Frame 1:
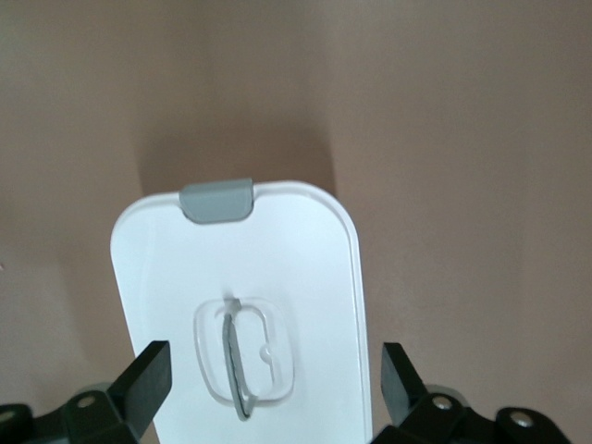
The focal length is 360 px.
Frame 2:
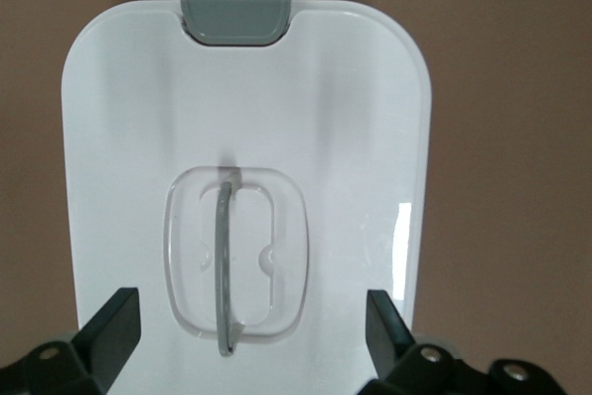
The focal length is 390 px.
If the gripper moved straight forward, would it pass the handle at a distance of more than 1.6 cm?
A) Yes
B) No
A
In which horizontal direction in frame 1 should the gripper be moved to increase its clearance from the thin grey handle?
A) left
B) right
B
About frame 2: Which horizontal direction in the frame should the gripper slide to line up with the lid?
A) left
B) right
A
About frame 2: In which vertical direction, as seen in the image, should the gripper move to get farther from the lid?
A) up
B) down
B
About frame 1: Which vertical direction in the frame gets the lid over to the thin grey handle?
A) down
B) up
A
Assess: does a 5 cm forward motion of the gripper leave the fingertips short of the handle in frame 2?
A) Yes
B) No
A
